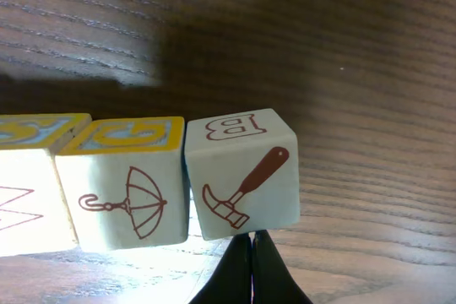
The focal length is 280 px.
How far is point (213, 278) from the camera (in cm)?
6.2
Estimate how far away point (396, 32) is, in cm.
9.7
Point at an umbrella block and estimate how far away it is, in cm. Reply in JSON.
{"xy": [119, 163], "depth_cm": 6.8}
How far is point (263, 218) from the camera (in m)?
0.080
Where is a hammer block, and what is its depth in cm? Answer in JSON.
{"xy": [241, 157], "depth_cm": 7.2}
